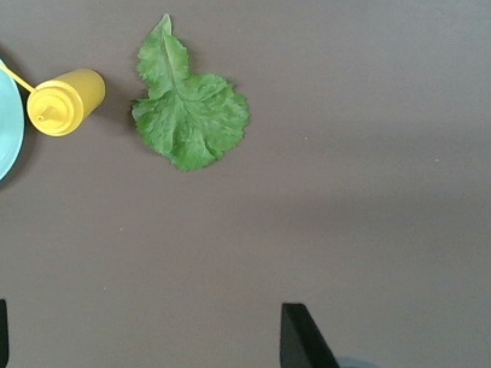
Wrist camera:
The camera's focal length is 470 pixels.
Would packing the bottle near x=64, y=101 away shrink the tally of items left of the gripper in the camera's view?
yes
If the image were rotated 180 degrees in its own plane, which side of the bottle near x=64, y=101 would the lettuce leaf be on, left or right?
left
